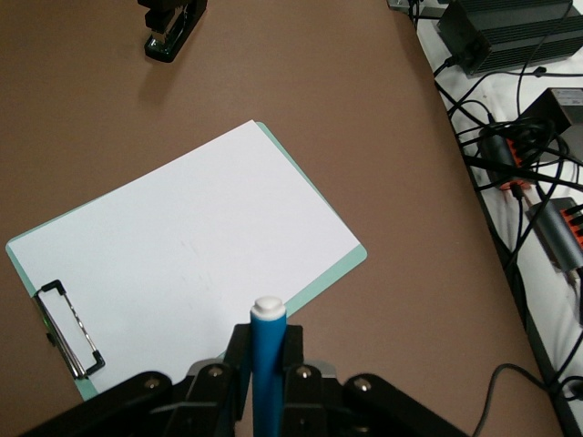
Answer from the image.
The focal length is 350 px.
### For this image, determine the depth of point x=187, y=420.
The estimated depth of point x=187, y=420 from the camera is 9.0 centimetres.

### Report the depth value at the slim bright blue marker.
The slim bright blue marker lies at roughly 14.5 centimetres from the camera.

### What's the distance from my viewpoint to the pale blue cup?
This photo doesn't show any pale blue cup.

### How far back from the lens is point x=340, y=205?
Relative to the camera, point x=340, y=205 sits at a depth of 43.0 centimetres.

